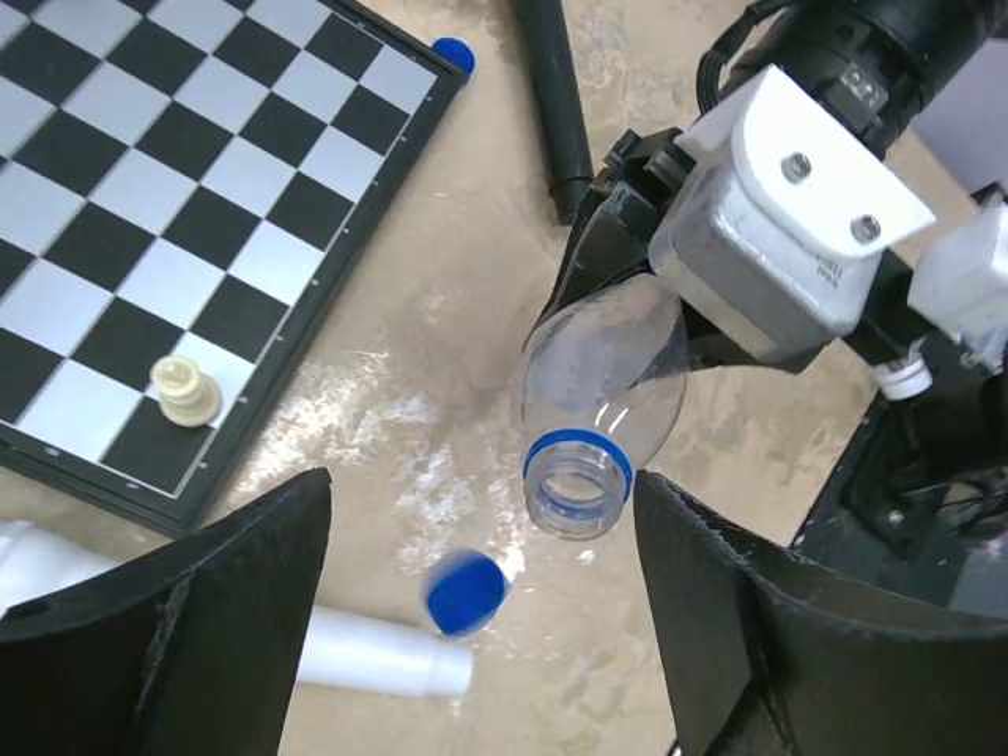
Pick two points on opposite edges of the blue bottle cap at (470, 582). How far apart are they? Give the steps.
Real span ≈ 3.0 cm
Endpoints: (433, 620), (492, 561)
Span in pixels = √((492 − 433)² + (620 − 561)²) = 83 px
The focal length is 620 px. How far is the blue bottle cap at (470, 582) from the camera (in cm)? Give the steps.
Depth = focal length × real span / span in pixels = 620 × 3.0 / 83 = 22.4 cm
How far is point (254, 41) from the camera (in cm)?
34.2
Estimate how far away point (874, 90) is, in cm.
18.2
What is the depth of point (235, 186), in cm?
31.8
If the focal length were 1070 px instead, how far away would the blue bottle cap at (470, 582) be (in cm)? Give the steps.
Depth = focal length × real span / span in pixels = 1070 × 3.0 / 83 = 38.7 cm
